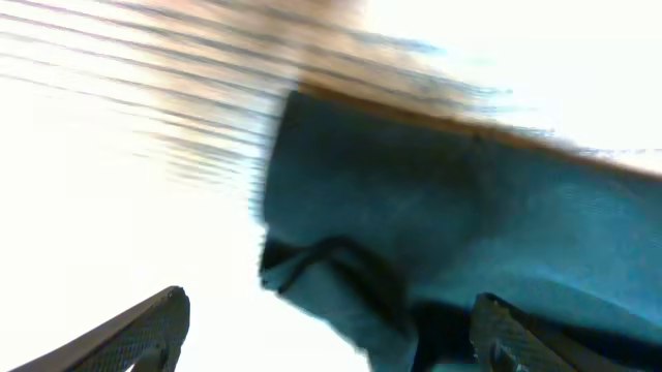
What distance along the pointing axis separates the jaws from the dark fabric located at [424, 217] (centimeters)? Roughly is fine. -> 5 cm ahead.
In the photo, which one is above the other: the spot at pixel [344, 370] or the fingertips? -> In the photo, the fingertips are above the spot at pixel [344, 370].
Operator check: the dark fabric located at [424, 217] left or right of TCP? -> Right, as far as I can tell.
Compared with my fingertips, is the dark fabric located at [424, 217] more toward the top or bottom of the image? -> The dark fabric located at [424, 217] is closer to the top edge than the fingertips.
